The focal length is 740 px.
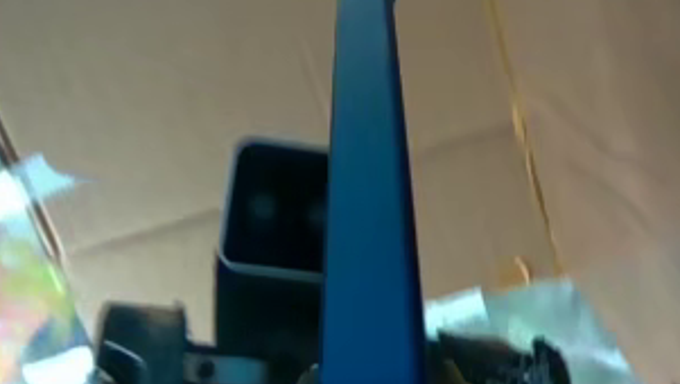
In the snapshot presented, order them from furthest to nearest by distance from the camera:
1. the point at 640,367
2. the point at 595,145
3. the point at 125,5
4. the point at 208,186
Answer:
the point at 208,186
the point at 125,5
the point at 640,367
the point at 595,145

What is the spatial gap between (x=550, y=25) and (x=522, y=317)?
474mm

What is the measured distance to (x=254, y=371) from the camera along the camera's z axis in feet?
0.73

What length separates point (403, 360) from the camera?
7.0 cm

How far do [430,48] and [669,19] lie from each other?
47.2 centimetres

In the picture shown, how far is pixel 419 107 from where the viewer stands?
2.767ft

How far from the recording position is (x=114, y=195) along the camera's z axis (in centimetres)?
87.9

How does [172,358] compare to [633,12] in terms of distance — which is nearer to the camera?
[172,358]

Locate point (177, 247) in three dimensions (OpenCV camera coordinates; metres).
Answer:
(-0.197, 0.066, 0.902)

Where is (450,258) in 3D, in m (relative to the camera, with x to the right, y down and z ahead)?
(0.139, 0.082, 0.917)

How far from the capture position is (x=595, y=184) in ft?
1.99

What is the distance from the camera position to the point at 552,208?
829 millimetres

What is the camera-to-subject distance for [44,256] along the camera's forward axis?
911 mm

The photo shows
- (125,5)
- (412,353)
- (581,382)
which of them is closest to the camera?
(412,353)

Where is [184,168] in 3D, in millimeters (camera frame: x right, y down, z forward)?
(-182, -29, 866)

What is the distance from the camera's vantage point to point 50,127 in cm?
85.0

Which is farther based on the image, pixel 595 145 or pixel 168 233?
pixel 168 233

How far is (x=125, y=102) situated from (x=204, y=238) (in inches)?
7.35

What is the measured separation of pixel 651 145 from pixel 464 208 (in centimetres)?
45.7

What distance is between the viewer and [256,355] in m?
0.23

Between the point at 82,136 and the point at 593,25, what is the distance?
0.60 m

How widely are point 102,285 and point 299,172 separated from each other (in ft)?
2.47

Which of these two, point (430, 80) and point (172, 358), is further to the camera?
point (430, 80)
